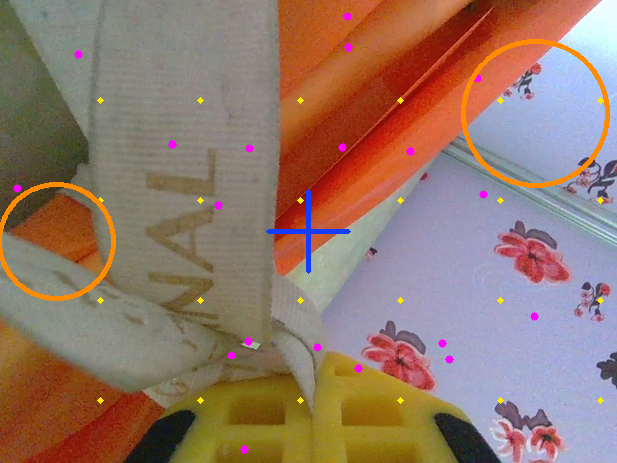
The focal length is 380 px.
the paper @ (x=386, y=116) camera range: 13 cm
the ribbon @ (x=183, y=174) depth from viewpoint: 5 cm
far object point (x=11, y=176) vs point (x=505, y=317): Point (x=505, y=317)
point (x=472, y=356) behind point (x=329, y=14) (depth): 48 cm
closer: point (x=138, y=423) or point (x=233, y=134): Point (x=233, y=134)
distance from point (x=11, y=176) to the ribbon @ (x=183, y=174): 7 cm
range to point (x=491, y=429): 53 cm
